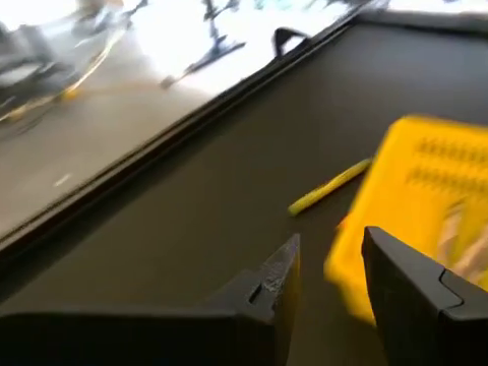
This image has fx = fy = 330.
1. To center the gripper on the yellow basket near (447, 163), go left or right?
Right.
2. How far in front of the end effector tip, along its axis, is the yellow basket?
Approx. 14.5 centimetres.
